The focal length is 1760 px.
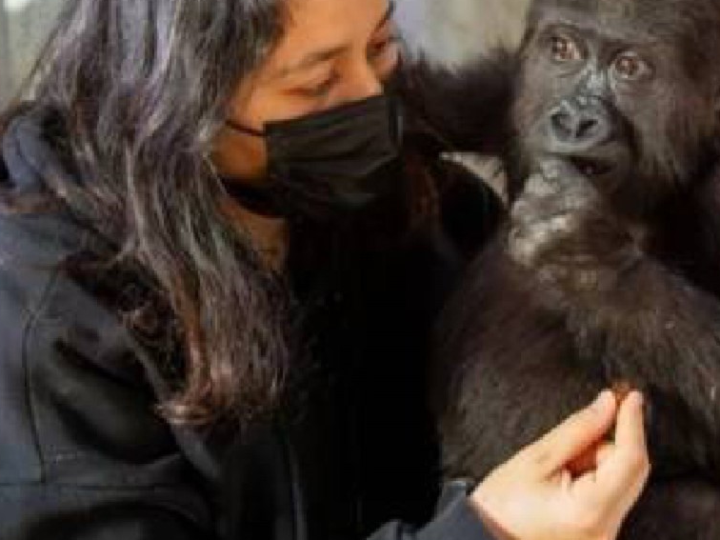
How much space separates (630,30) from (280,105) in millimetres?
472

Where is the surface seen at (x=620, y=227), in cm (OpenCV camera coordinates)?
(22, -4, 151)

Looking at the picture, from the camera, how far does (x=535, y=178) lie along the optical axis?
1531 millimetres

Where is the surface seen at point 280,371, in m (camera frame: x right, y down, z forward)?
(-0.06, 0.08, 1.37)

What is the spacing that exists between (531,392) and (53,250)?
436 mm

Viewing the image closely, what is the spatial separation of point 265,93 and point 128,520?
372mm

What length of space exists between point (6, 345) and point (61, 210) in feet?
0.44

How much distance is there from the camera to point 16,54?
415 cm

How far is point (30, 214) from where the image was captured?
4.48 feet

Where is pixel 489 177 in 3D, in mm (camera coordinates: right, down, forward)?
(152, -108, 2060)

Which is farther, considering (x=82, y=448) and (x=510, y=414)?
(x=510, y=414)

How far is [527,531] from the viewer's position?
119 cm

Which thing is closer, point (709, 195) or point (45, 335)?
point (45, 335)

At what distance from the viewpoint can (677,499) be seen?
57.0 inches

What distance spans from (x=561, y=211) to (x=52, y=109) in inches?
16.9

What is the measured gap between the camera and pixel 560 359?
1.53m

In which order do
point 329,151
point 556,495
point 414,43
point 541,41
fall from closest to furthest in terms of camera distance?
1. point 556,495
2. point 329,151
3. point 541,41
4. point 414,43

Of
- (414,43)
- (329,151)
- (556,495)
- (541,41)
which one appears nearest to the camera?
(556,495)

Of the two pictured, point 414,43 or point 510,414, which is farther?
point 414,43

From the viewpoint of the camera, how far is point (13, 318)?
1301 millimetres

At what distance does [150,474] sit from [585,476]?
1.04 feet

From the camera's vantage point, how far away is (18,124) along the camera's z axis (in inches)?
56.8

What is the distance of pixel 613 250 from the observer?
4.85 feet
